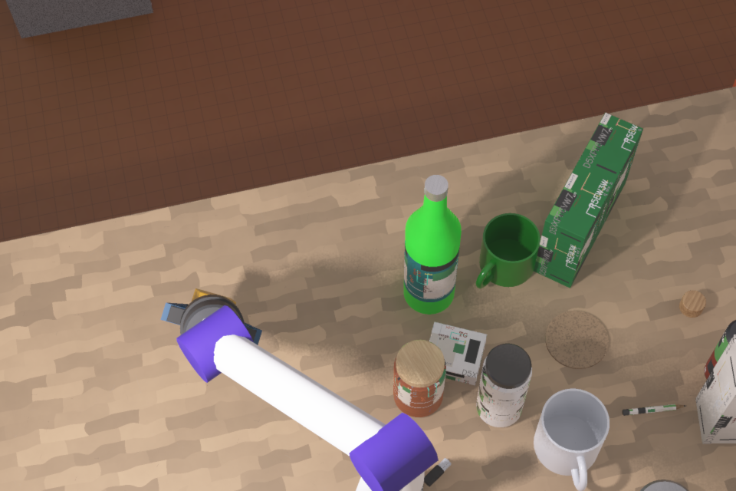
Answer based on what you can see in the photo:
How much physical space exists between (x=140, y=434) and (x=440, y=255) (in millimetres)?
493

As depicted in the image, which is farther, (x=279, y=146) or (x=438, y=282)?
(x=279, y=146)

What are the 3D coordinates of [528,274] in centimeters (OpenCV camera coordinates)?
(23.8, 4.3, 178.6)

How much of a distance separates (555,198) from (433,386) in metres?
0.42

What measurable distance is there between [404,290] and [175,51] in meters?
1.61

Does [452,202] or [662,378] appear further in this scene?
[452,202]

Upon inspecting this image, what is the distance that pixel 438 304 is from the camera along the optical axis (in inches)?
69.04

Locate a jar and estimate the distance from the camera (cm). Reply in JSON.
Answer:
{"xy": [504, 385], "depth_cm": 155.9}

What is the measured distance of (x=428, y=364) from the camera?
160.6cm

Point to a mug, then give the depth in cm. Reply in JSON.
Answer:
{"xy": [508, 251], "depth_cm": 182.2}

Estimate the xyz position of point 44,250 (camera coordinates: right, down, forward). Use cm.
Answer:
(-49.3, 0.8, 183.7)

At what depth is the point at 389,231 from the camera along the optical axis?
184.6 cm

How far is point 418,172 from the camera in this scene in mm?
1897

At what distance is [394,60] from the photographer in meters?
3.14

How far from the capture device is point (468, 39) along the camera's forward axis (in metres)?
3.17

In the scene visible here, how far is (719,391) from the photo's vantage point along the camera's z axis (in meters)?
1.59

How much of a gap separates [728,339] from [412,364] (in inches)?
16.67

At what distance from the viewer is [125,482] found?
1659mm

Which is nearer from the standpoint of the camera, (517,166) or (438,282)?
(438,282)
